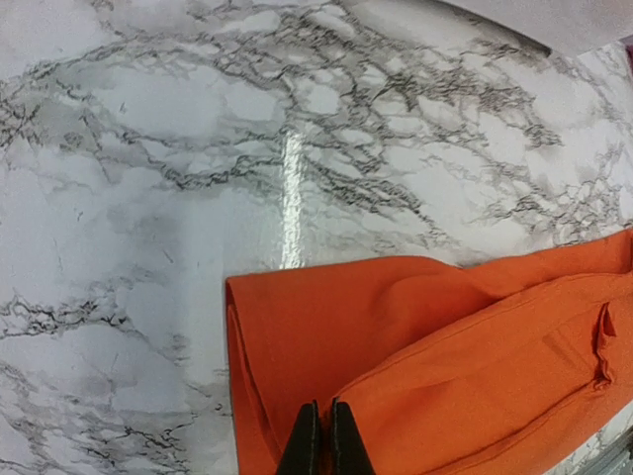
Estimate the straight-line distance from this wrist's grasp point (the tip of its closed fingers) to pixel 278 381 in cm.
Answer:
7.9

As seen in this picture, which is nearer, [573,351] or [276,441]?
[276,441]

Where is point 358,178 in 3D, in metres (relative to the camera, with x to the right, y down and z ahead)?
(0.022, -0.039, 0.198)

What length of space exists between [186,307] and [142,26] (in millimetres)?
181

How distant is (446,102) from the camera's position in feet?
0.733

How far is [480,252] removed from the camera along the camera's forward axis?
0.222m

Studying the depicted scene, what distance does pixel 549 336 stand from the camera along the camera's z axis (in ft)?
0.769

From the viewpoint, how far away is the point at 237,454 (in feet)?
0.541

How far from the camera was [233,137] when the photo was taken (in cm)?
17.8

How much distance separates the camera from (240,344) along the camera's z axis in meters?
0.168

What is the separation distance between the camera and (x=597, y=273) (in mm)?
237

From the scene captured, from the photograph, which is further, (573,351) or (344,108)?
(573,351)

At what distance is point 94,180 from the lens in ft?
0.505

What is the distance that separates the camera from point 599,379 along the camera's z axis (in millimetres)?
257

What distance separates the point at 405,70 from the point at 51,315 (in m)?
0.278

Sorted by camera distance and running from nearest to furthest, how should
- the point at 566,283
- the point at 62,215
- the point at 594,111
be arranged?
the point at 62,215 → the point at 566,283 → the point at 594,111

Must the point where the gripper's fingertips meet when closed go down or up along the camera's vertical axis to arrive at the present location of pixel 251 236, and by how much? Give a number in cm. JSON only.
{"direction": "up", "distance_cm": 5.8}

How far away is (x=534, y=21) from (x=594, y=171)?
0.184 m

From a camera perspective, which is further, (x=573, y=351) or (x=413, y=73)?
(x=573, y=351)

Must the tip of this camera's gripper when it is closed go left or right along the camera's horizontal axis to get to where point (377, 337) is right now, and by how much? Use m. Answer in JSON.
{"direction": "right", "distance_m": 0.030}

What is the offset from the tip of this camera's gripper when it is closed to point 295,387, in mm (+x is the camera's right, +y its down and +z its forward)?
(-16, 23, 73)

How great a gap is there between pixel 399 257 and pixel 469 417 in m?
0.131

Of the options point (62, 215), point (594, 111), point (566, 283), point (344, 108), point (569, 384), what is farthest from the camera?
point (594, 111)

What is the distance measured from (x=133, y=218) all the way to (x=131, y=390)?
9.5 centimetres

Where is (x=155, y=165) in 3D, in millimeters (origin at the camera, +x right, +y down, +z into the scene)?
(-92, -43, 165)

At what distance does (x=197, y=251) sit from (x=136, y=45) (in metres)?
0.140

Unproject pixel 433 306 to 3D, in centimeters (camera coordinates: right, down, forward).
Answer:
(6.8, 3.8, 19.6)
